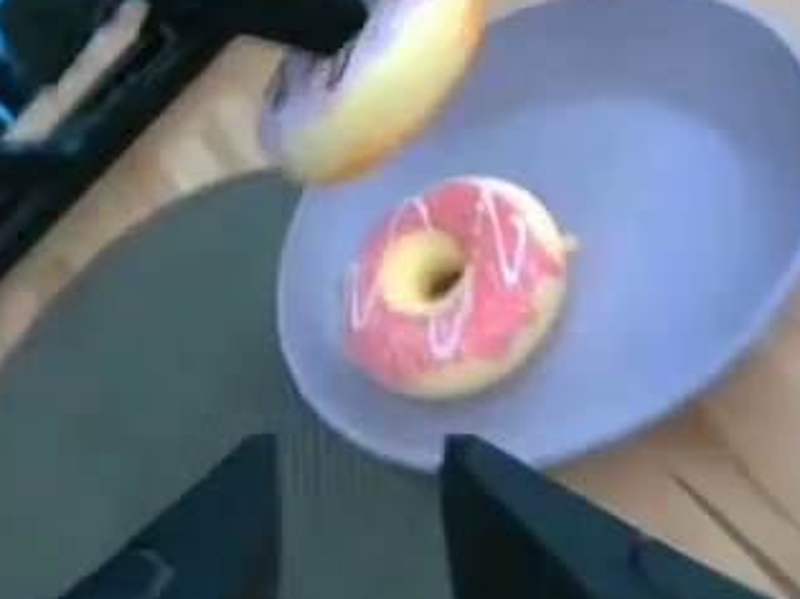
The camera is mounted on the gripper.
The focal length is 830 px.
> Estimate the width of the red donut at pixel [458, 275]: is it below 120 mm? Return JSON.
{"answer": true}
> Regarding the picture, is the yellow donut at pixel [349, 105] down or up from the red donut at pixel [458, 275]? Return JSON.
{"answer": "up"}
